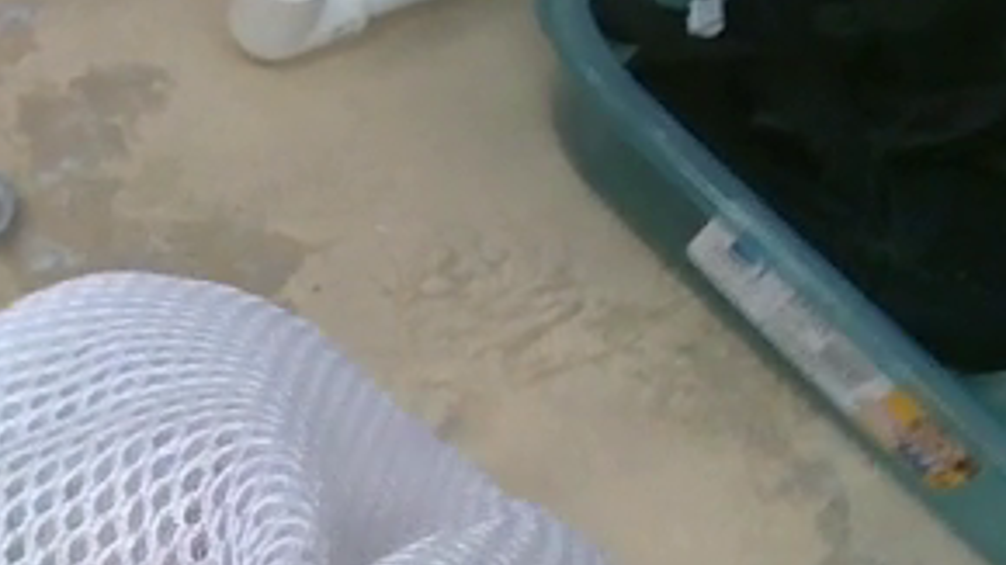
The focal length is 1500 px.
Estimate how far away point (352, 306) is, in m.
0.536
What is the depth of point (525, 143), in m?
0.577
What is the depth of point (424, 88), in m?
0.577
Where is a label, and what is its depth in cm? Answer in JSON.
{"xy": [882, 410], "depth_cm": 51.4}
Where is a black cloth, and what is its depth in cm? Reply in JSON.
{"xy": [945, 81], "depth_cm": 55.5}
